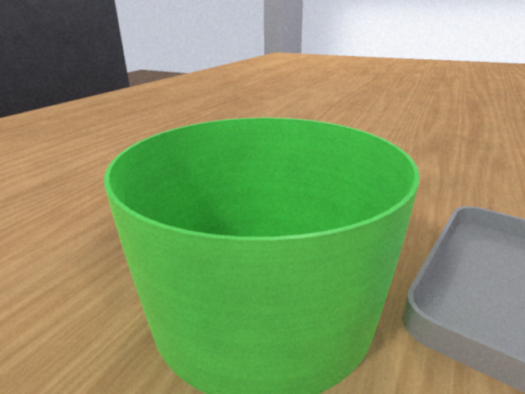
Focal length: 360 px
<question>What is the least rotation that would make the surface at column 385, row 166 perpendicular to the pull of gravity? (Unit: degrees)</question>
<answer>88</answer>
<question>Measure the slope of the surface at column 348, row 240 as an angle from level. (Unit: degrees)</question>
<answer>88</answer>
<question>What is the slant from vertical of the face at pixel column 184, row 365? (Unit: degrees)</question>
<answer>5</answer>
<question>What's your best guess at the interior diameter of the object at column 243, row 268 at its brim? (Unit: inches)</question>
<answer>5.8</answer>
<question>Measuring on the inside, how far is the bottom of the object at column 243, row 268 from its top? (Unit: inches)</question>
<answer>3.7</answer>
